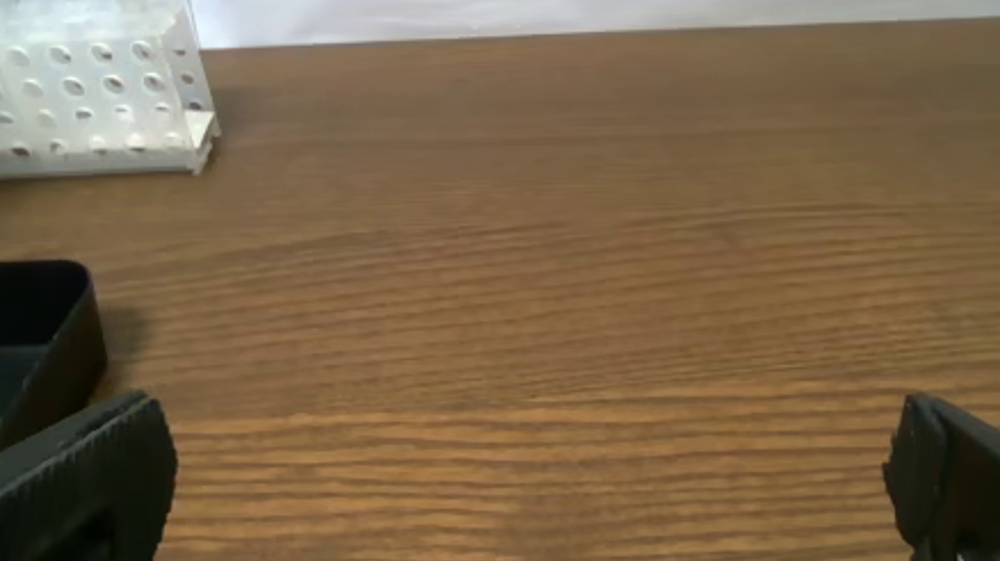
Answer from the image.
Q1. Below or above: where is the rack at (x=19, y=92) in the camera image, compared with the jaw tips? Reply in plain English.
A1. In the camera image, the rack at (x=19, y=92) is above the jaw tips.

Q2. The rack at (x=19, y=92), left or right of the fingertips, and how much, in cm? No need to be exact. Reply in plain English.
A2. The lateral move that lines the hand up with the rack at (x=19, y=92) is 29 cm to the left.

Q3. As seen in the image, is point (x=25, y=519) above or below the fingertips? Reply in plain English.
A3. Point (x=25, y=519) appears below the fingertips in the image.

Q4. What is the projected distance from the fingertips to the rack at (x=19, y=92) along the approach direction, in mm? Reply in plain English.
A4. Along the gripper's pointing direction, the rack at (x=19, y=92) lies ahead of the fingertips by 315 mm.

